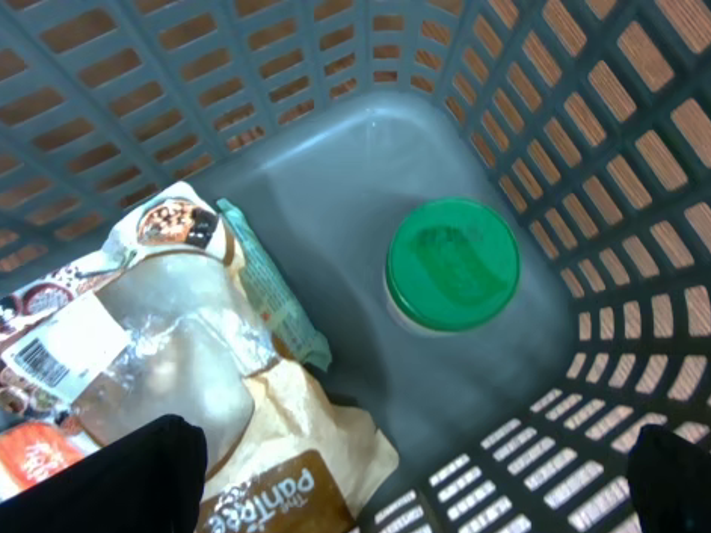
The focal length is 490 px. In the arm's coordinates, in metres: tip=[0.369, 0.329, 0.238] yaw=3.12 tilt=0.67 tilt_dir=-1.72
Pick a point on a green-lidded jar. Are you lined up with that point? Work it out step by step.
Green-lidded jar: pixel (452, 272)
Spot straight below the gripper: (373, 396)
Offset right in the image ≈ 0.034 m
Offset up in the image ≈ 0.064 m
Image right, in the arm's axes = (cos(yaw), sin(yaw)) = (cos(3.12), sin(3.12)) = (-1.000, 0.022)
Image up, in the arm's axes = (-sin(yaw), cos(yaw)) = (-0.022, -1.000)
Move = offset right * image right + offset up * image up = 0.034 * (-1.000, 0.022) + 0.064 * (-0.022, -1.000) = (-0.035, -0.063) m
Target = tip + move = (0.369, 0.329) + (-0.035, -0.063) = (0.334, 0.266) m
Length of the move = sqrt((-0.035)^2 + (-0.063)^2) = 0.072 m
Lined up (within 0.02 m)? 0.072 >= 0.02, so no
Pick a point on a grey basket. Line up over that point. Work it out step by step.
Grey basket: pixel (667, 127)
Spot straight below the gripper: (373, 396)
Offset right in the image ≈ 0.105 m
Offset up in the image ≈ 0.107 m
Image right, in the arm's axes = (cos(yaw), sin(yaw)) = (cos(3.12), sin(3.12)) = (-1.000, 0.022)
Image up, in the arm's axes = (-sin(yaw), cos(yaw)) = (-0.022, -1.000)
Move = offset right * image right + offset up * image up = 0.105 * (-1.000, 0.022) + 0.107 * (-0.022, -1.000) = (-0.107, -0.105) m
Target = tip + move = (0.369, 0.329) + (-0.107, -0.105) = (0.262, 0.224) m
Length of the move = sqrt((-0.107)^2 + (-0.105)^2) = 0.150 m
Lined up before the move (within 0.02 m)? 0.150 >= 0.02, so no
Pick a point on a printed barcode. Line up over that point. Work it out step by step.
Printed barcode: pixel (33, 357)
Spot straight below the gripper: (373, 396)
Offset right in the image ≈ -0.165 m
Offset up in the image ≈ 0.019 m
Image right, in the arm's axes = (cos(yaw), sin(yaw)) = (cos(3.12), sin(3.12)) = (-1.000, 0.022)
Image up, in the arm's axes = (-sin(yaw), cos(yaw)) = (-0.022, -1.000)
Move = offset right * image right + offset up * image up = -0.165 * (-1.000, 0.022) + 0.019 * (-0.022, -1.000) = (0.165, -0.023) m
Target = tip + move = (0.369, 0.329) + (0.165, -0.023) = (0.534, 0.306) m
Length of the move = sqrt(0.165^2 + (-0.023)^2) = 0.167 m
Lined up before the move (within 0.02 m)? 0.167 >= 0.02, so no
